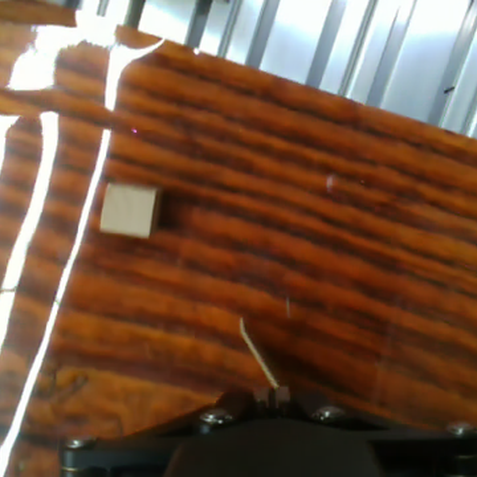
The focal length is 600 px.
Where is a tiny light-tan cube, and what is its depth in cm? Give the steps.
Position in the image: (130, 203)
Endpoints: (104, 206), (156, 214)
Span in the image = sqrt((156 - 104)^2 + (214 - 206)^2) = 53 px
Actual span: about 3.2 cm
Distance from the camera = focal length * actual span / span in the image = 600 * 3.2 / 53 = 36.2 cm
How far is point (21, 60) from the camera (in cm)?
38.4
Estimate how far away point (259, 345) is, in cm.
39.8
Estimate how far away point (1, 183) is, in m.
0.394
